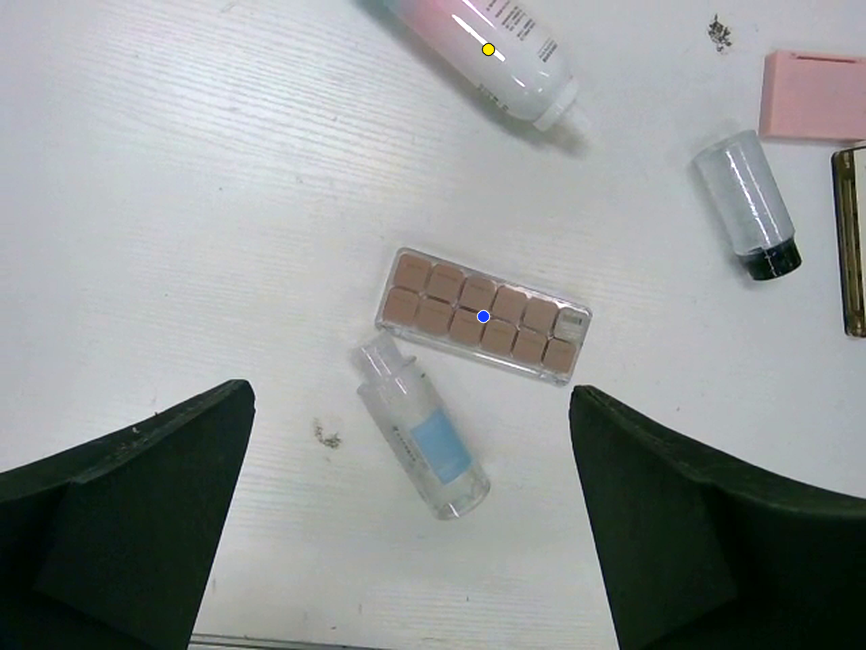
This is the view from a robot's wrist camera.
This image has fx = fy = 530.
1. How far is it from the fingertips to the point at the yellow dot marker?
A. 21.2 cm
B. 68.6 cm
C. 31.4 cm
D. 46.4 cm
A.
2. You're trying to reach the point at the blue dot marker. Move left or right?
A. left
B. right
B.
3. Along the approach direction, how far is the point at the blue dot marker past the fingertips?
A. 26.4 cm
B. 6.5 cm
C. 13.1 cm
C.
